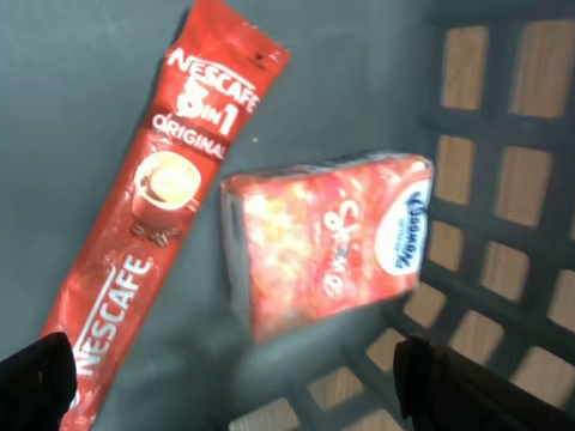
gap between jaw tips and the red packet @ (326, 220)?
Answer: approx. 5.4 centimetres
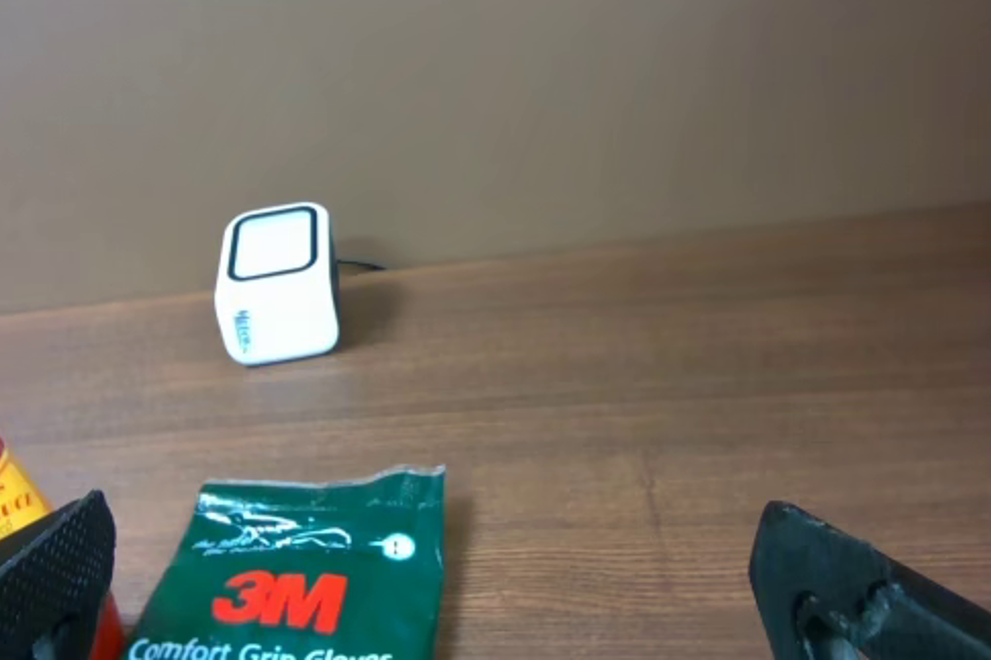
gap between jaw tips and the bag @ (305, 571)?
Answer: approx. 24.0 centimetres
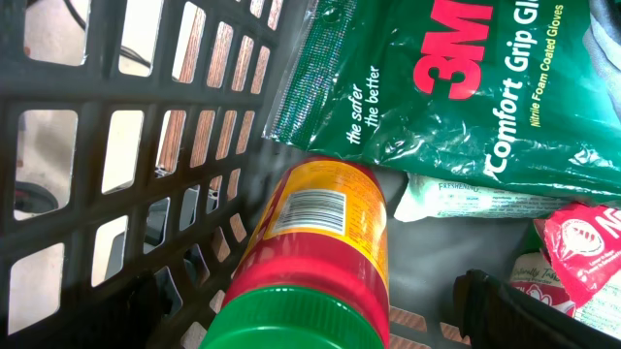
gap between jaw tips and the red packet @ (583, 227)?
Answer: approx. 11.8 centimetres
